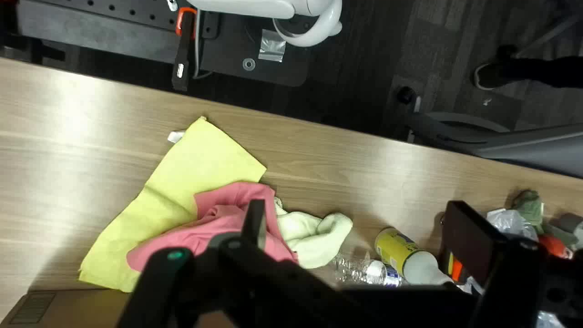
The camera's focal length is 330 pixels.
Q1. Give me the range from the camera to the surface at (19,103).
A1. 50.2 centimeters

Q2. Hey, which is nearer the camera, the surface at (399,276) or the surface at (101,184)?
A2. the surface at (101,184)

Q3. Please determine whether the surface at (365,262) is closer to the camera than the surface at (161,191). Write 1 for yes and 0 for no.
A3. 0

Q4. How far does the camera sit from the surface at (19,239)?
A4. 54.5 centimeters

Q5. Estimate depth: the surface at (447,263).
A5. 75.2 centimeters

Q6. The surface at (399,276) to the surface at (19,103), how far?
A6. 74.7 centimeters

